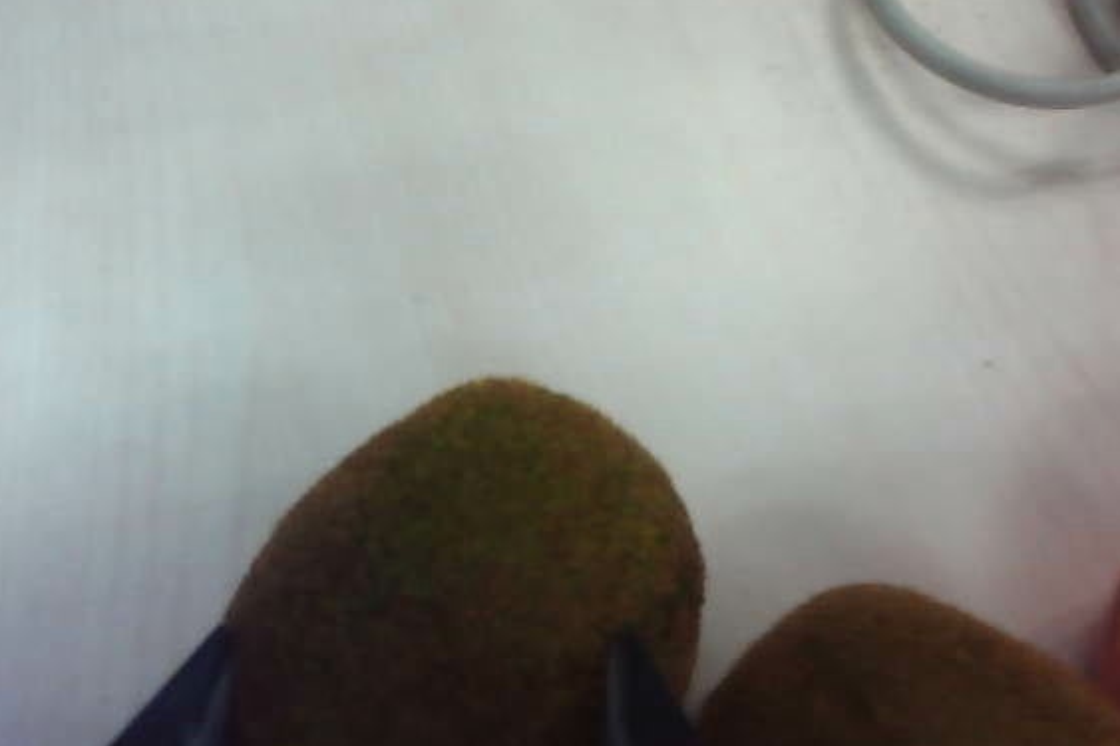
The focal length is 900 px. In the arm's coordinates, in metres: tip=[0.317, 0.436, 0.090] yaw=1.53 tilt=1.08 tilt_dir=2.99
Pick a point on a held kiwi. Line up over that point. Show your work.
Held kiwi: pixel (476, 571)
Where the gripper would land: (422, 641)
Offset right in the picture ≈ 0.005 m
Offset up in the picture ≈ 0.005 m
Picture right, in the arm's axes = (cos(yaw), sin(yaw)) = (cos(1.53), sin(1.53)) = (0.041, 0.999)
Picture up, in the arm's axes = (-sin(yaw), cos(yaw)) = (-0.999, 0.041)
Move = offset right × picture right + offset up × picture up = 0.005 × (0.041, 0.999) + 0.005 × (-0.999, 0.041) = (-0.005, 0.005) m
Target = tip + move = (0.317, 0.436) + (-0.005, 0.005) = (0.312, 0.441) m
Length of the move = √((-0.005)² + 0.005²) = 0.007 m
Lined up already (within 0.02 m)? 0.007 < 0.02, so yes
